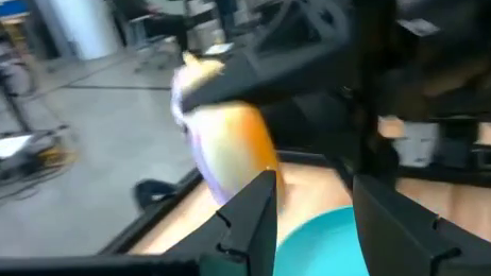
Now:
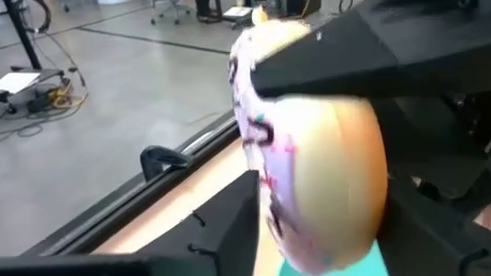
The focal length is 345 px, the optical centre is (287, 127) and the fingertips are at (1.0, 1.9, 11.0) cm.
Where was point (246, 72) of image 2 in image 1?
[176, 101]
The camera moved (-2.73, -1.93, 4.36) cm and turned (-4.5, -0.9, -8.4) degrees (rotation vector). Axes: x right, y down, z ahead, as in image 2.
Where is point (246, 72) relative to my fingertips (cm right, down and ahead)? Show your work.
Same point in image 1: (176, 101)
Lens distortion: small
Corrected for the turn = (176, 101) rotated by (4.5, 0.9, 8.4) degrees = (188, 58)
Disparity in x = 188 - 246 = -58 px
Pixels from centre = 188 - 287 = -99 px
Depth = (focal length * move right - pixels from centre * move ahead) / disparity = (345 * (-2.73) - (-99) * 4.36) / (-58) = (-941.85 - (-431.64)) / (-58) = -510.21 / (-58) = 8.8 cm
Right of the camera = (x - centre x) * depth / focal length = (246 - 287) * 8.8 / 345 = -1.0 cm
Down from the camera = (y - centre y) * depth / focal length = (72 - 127) * 8.8 / 345 = -1.4 cm
Offset = (right, down, depth) - fingertips = (-1.0, -1.4, 8.8) - (1.0, 1.9, 11.0) = (-2.0, -3.3, -2.2) cm
Between the fingers? no
